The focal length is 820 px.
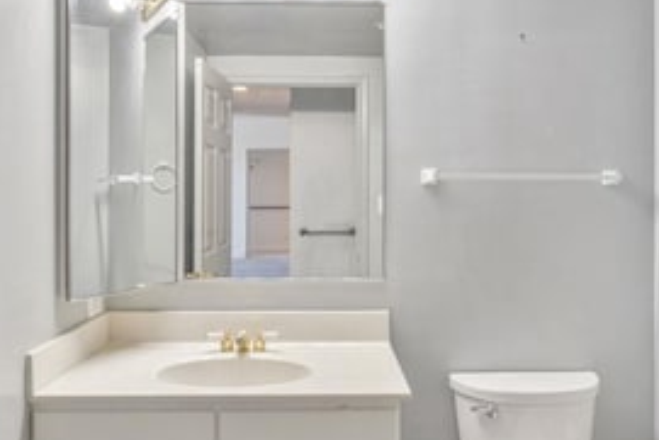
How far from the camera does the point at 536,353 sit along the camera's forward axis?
2.64 meters

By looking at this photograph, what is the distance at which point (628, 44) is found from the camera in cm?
264

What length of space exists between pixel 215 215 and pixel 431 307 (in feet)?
2.49

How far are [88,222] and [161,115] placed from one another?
47 cm

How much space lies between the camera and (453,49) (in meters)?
2.64

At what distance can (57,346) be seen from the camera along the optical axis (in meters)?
2.14

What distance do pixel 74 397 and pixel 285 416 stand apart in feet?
1.68

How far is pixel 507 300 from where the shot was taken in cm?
264

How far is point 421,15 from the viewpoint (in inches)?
104

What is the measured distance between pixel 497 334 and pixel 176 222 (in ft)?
3.57

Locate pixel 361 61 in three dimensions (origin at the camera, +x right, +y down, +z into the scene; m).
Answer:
(0.10, -0.51, 2.63)

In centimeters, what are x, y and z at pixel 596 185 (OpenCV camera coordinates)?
(87, -11, 264)

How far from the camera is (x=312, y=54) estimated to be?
2.63m

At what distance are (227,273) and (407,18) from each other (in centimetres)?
101

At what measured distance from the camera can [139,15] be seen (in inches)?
96.9

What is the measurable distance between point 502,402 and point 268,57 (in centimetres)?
129

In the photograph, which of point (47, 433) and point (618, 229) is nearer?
point (47, 433)

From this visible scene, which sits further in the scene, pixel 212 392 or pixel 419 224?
pixel 419 224

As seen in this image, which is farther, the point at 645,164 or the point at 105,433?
the point at 645,164

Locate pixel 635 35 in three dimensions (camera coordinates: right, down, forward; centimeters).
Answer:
(100, -60, 264)

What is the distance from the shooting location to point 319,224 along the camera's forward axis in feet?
8.68
